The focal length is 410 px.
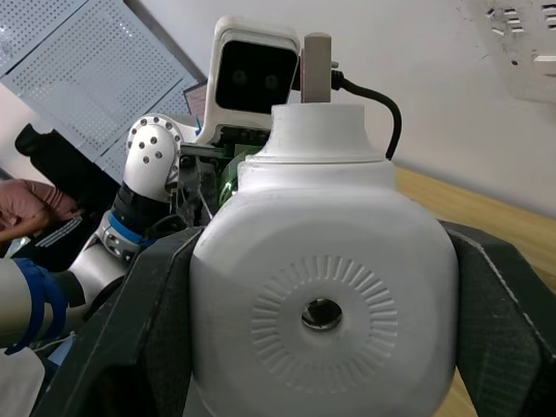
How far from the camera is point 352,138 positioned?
0.291ft

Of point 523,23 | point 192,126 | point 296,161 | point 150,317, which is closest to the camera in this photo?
point 150,317

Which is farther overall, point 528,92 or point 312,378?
point 528,92

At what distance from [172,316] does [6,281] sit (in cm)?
31.2

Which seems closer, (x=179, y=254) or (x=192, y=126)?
(x=179, y=254)

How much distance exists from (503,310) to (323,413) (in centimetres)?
4.2

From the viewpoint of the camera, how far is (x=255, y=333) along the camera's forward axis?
83 mm

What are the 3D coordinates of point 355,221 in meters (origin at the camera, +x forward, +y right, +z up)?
(0.080, 0.015, -0.003)

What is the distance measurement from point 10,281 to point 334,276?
0.33 m

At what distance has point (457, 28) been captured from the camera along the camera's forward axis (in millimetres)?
323

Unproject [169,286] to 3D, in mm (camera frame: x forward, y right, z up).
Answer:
(75, -20, -14)

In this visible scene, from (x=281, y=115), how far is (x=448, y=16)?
0.983 feet

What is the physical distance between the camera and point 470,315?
0.264 feet

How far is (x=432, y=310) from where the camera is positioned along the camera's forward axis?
0.08 m

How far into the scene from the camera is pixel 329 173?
3.38 inches

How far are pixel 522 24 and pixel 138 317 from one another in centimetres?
27.7

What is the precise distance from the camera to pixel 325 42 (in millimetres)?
96

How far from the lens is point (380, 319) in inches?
3.25

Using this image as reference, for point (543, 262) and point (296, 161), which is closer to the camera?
point (296, 161)

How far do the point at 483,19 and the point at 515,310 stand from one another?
0.859 ft

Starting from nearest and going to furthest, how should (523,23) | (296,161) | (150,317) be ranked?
(150,317), (296,161), (523,23)

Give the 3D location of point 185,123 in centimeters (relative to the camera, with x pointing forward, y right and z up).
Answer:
(33.0, -7.5, 6.9)

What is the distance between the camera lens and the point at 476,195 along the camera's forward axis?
458 millimetres
